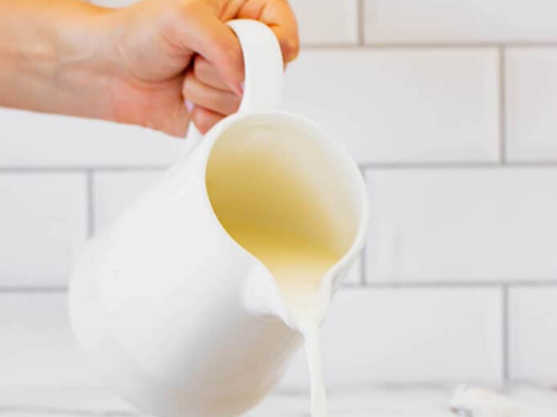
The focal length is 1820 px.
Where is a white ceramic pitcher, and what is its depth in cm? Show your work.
Position in the image: (200, 275)
Endpoints: (136, 405), (277, 41)
Size in pixels = sqrt((277 - 136)^2 + (405 - 41)^2) = 390 px
True size: about 17.5 cm
Distance from the camera = focal length * true size / size in pixels = 1820 * 17.5 / 390 = 81.7 cm
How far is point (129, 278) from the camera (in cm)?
82.3
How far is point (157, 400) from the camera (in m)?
0.85
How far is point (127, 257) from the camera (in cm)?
82.7
